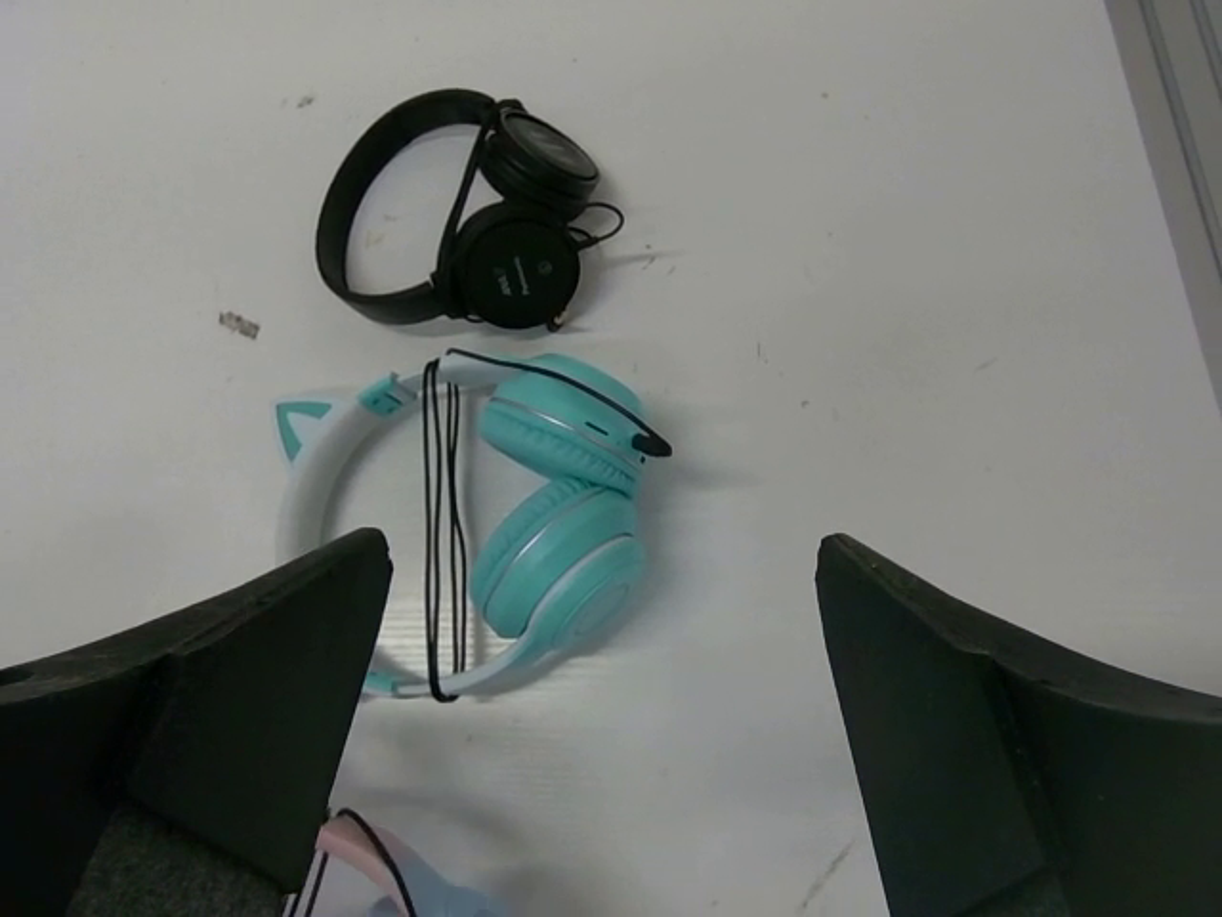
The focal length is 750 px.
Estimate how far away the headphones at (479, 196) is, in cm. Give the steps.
Physical span ≈ 14.2 cm
Edges: (400, 323), (531, 115)
Span in the image = √((531 − 400)² + (323 − 115)²) = 246 px
Depth = focal length × physical span ÷ span in the image = 750 × 14.2 ÷ 246 = 43.3 cm
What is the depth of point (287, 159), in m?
0.495
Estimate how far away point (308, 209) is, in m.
0.482
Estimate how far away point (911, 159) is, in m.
0.444
